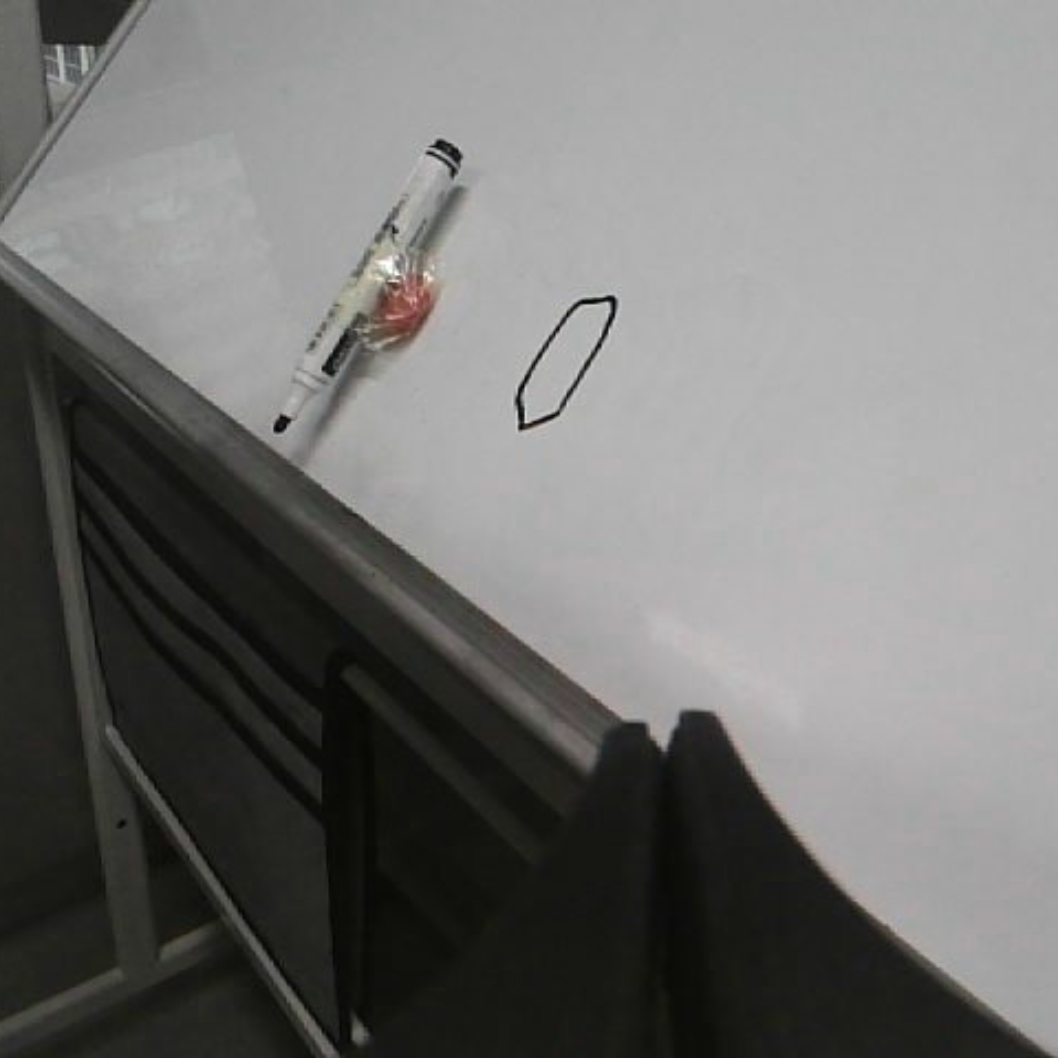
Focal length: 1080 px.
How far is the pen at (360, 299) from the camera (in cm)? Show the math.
Actual span ≈ 13.7 cm
Opposite edges: (282, 431), (453, 145)
Apparent span = √((453 − 282)² + (431 − 145)²) = 333 px
Depth = focal length × actual span ÷ apparent span = 1080 × 13.7 ÷ 333 = 44.4 cm
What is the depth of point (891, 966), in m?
0.070
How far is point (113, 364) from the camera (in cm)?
56.8
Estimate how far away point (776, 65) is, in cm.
38.7
